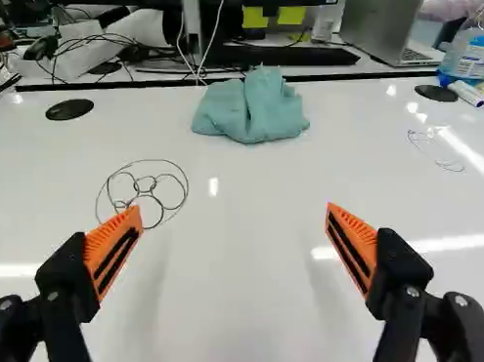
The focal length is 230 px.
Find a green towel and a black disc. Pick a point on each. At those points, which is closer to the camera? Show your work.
Green towel: at (257, 109), depth ≈ 42.2 cm
Black disc: at (68, 109), depth ≈ 47.0 cm
Comparison: 42.2 < 47.0
Answer: green towel
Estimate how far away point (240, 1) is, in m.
0.608
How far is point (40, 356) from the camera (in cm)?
17.6
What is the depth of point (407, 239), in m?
0.259
